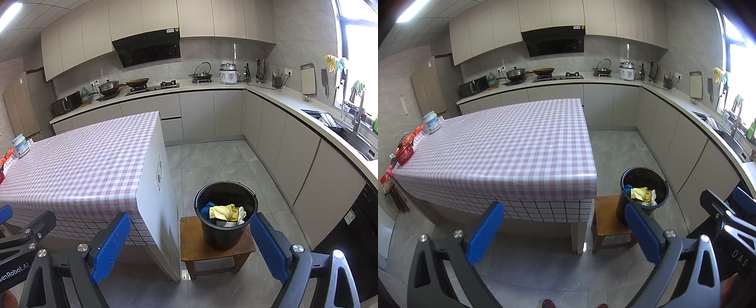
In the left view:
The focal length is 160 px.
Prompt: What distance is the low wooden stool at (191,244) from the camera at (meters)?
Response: 0.672 m

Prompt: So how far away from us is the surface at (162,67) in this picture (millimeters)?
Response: 2188 mm

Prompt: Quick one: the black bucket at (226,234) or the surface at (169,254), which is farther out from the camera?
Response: the surface at (169,254)

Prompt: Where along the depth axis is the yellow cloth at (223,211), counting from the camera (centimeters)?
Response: 60.2 cm

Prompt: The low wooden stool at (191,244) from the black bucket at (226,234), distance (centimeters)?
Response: 24.3 cm

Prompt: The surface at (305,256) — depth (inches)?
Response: 2.3 in

